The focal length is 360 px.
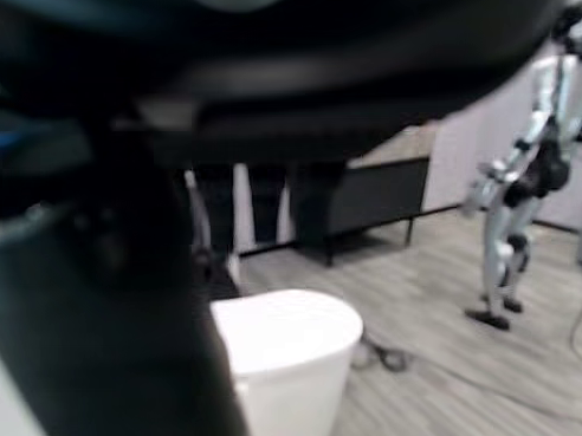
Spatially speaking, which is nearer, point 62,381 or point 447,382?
point 62,381

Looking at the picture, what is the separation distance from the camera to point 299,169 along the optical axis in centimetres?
10.3

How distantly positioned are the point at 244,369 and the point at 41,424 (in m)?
0.755

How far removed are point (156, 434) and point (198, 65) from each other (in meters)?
0.062

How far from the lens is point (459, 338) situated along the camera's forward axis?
142.9cm

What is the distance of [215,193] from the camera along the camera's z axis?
107 mm

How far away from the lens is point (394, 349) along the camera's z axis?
1.362 m

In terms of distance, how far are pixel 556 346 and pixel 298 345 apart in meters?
1.160

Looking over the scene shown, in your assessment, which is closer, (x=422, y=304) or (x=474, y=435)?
(x=474, y=435)

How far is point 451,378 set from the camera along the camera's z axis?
1232 millimetres

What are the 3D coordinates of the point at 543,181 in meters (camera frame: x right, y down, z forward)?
(0.903, -0.128, 1.343)

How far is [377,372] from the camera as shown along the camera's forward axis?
1.250 meters

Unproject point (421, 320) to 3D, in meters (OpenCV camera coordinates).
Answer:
(0.558, 0.443, 1.534)

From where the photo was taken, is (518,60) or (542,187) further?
(542,187)

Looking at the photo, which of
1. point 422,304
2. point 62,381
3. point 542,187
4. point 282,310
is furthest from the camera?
point 422,304

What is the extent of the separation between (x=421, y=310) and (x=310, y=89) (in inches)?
67.63

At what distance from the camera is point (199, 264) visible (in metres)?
0.067

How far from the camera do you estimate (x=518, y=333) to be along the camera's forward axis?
4.809 feet

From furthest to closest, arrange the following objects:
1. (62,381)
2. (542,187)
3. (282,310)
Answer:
(542,187) > (282,310) > (62,381)

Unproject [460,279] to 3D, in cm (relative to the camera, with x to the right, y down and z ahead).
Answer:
(87.2, 32.1, 187.3)

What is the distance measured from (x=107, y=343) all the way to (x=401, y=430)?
1.205 meters

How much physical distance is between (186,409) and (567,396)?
1.529 m

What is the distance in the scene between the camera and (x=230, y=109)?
0.055 m
